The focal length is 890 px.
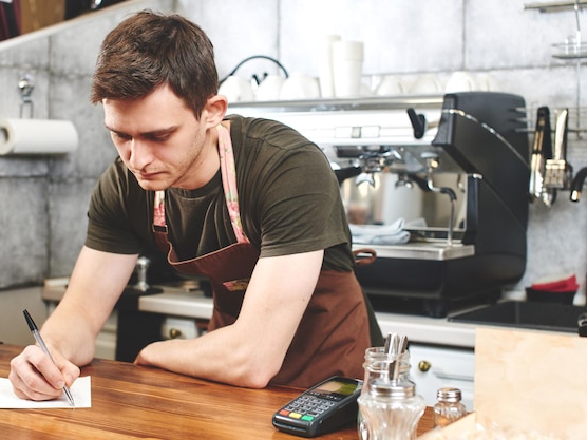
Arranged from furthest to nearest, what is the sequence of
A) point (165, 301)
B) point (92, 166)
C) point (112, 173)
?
point (92, 166), point (165, 301), point (112, 173)

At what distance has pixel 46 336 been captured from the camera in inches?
72.6

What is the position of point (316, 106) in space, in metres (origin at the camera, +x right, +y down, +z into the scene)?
(0.07, -0.36, 2.82)

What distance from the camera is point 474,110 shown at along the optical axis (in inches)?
101

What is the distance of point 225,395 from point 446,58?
1952mm

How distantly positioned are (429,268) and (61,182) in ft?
4.98

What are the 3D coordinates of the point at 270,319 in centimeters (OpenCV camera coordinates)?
(-4, 18, 163)

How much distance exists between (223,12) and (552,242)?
1.63 m

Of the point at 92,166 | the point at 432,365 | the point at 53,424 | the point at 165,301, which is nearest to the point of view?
the point at 53,424

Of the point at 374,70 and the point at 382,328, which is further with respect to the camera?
the point at 374,70

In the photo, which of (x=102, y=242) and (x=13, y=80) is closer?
(x=102, y=242)

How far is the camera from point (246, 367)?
1597 mm

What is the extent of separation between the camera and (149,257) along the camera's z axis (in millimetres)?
3306

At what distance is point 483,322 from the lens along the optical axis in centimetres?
251

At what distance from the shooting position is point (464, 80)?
276cm

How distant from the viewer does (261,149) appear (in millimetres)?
1809

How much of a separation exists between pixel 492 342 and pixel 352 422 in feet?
0.94

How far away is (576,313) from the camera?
2.69 meters

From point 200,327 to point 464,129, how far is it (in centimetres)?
109

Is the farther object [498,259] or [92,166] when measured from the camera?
[92,166]

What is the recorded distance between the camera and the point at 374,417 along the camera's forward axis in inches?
43.8

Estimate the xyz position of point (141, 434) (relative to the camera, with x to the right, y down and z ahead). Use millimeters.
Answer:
(-222, 315, 1298)

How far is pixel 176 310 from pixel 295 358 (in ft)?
3.66
